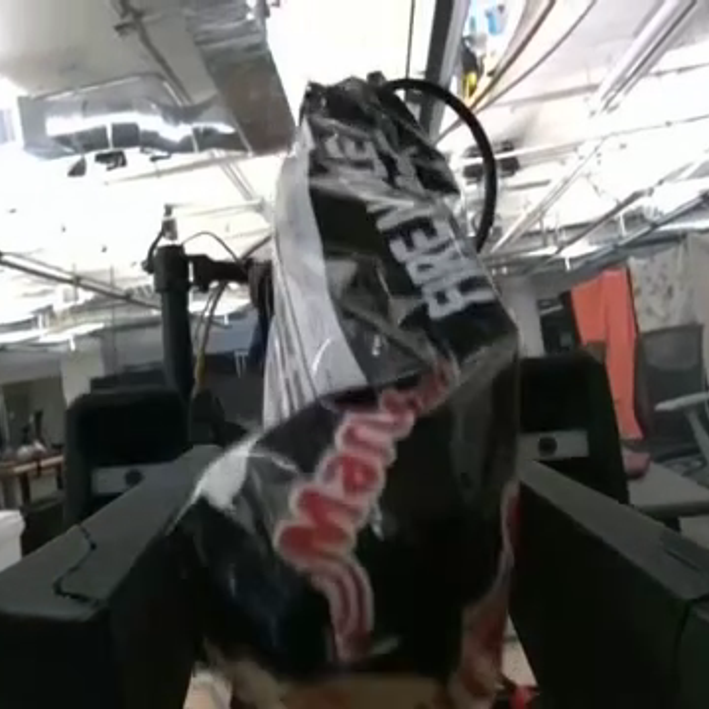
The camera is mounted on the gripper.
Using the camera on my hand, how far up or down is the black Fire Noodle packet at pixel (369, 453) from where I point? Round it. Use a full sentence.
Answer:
In the eye-in-hand camera, the up/down gap between the gripper's aim and the black Fire Noodle packet at pixel (369, 453) is 2 cm up.
